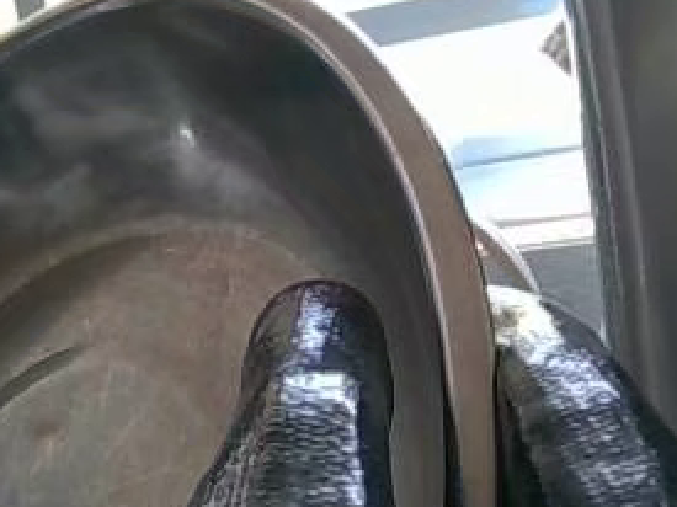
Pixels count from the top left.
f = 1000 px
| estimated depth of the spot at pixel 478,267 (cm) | 8.9 |
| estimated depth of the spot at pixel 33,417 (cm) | 18.0 |
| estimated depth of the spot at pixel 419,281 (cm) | 9.5 |
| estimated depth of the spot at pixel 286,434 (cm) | 7.0 |
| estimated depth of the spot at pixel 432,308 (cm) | 8.7 |
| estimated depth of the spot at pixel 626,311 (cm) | 24.4 |
